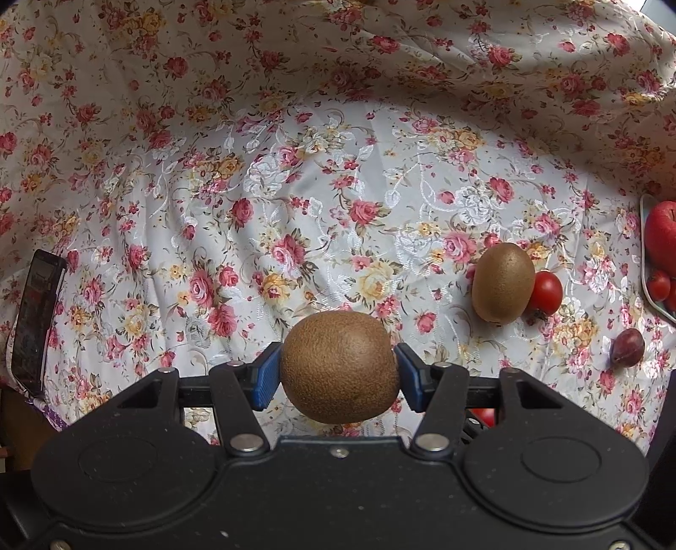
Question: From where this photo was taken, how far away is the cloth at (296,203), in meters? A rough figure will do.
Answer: 0.25

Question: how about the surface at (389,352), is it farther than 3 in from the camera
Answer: Yes

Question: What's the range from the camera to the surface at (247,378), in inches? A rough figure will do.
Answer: 4

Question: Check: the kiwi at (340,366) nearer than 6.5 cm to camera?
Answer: No

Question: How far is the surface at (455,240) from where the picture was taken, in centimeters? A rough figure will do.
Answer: 24

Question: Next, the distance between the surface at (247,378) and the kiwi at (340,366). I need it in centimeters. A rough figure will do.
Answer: 4

